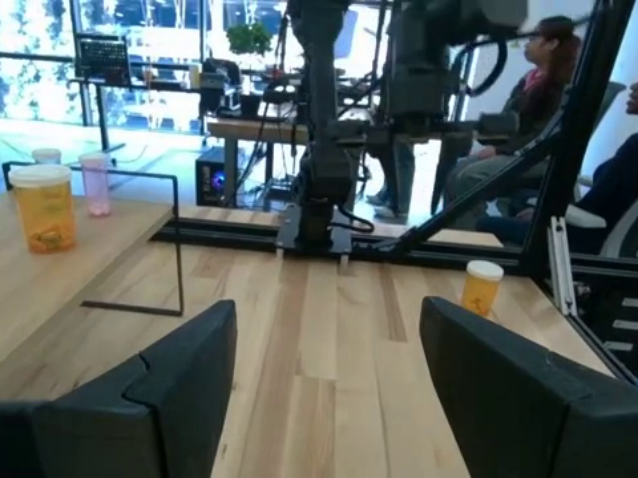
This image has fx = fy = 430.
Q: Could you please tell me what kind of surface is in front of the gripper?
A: A light wooden tabletop
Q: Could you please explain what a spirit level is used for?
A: A spirit level is used to check whether a surface is perfectly horizontal or vertical.
Q: Tell me how far into the scene the spot at pixel (327, 387) sits, measured from the camera. (Unit: cm) Reply in plain English.
A: Somewhere near 44.9 centimetres.
Q: Judge whether the table @ (391, 306) lies more than 100 centimetres away from the camera. Yes or no?
A: no
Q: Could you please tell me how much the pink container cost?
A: I'm sorry, but the photo doesn't show what it cost.
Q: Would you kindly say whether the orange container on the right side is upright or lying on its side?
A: It is upright
Q: So which is further, the spot at pixel (456, 336) or the spot at pixel (576, 392)? Reply in plain English.
A: The more distant is the spot at pixel (456, 336).
